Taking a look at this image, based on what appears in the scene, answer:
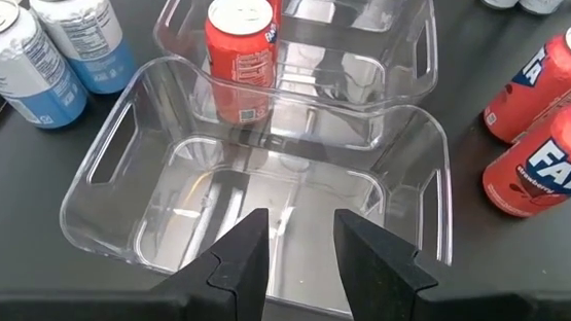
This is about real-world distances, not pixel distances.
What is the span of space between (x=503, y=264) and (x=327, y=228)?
0.575ft

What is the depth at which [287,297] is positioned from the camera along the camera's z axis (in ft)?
0.972

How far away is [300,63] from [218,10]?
171 mm

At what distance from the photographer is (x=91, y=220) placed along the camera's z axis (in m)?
0.243

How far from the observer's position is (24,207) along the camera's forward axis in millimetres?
316

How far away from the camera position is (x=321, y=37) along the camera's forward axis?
18.17 inches

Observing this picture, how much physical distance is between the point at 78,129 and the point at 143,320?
0.397 m

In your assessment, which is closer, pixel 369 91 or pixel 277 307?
pixel 277 307

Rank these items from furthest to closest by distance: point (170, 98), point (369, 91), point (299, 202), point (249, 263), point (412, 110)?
point (369, 91), point (299, 202), point (170, 98), point (412, 110), point (249, 263)

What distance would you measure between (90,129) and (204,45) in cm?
16.2

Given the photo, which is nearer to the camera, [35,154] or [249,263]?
[249,263]

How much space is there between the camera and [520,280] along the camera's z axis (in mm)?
321

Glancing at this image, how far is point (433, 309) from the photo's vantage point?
0.052m

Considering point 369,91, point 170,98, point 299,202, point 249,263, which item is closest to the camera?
point 249,263

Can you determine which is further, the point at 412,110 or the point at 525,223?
the point at 525,223

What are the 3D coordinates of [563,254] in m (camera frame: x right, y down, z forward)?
(0.279, 0.095, 0.338)

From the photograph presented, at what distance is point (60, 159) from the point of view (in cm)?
34.3

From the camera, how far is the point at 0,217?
1.017 feet

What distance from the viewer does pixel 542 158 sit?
286 millimetres

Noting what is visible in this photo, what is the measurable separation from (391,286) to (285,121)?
0.911ft

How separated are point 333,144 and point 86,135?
27.0cm

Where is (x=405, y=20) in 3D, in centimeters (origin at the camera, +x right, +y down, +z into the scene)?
(14.3, -16.7, 40.1)

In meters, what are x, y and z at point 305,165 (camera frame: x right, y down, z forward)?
(0.021, 0.005, 0.362)
